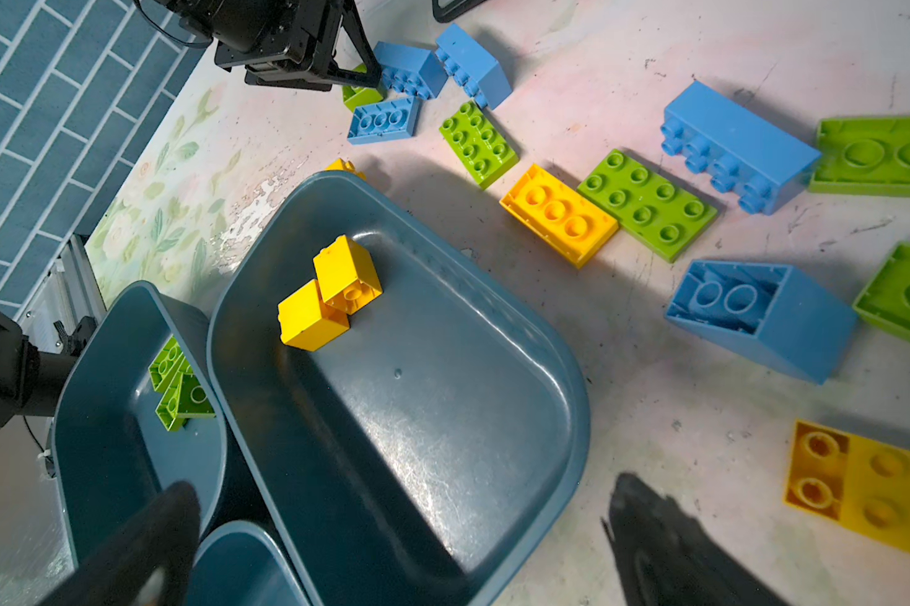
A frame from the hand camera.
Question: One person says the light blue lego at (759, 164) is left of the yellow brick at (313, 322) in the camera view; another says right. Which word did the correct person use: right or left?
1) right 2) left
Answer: 1

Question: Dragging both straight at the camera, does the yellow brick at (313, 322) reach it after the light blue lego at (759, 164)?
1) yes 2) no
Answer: 1

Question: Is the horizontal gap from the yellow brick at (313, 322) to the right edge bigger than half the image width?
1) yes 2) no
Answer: 1

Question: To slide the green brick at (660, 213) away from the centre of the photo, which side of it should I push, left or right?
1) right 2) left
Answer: 2

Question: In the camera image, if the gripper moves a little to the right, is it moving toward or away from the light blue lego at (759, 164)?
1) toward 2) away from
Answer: 1

